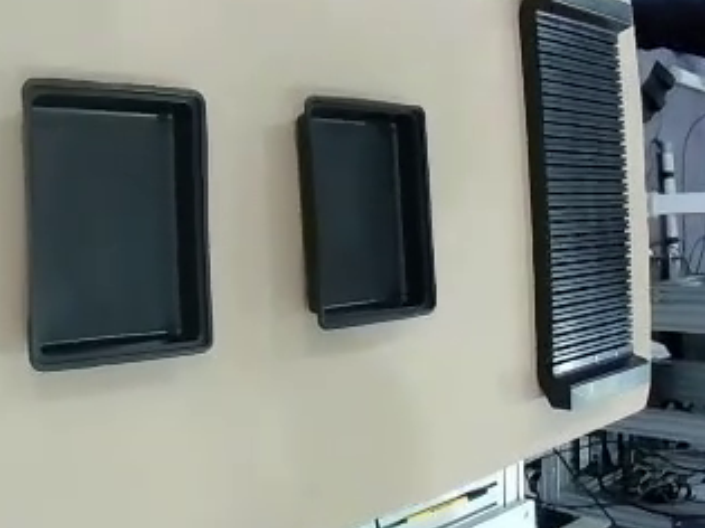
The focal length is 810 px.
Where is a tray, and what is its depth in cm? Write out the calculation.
Pixel: (117, 236)
Endpoints: (114, 86), (120, 361)
Apparent size = √((120 − 114)² + (361 − 86)²) = 275 px
Physical size ≈ 18.9 cm
Depth = focal length × physical size / apparent size = 810 × 18.9 / 275 = 55.7 cm
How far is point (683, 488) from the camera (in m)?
2.465
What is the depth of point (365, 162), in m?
0.703
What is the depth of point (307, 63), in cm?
65.7
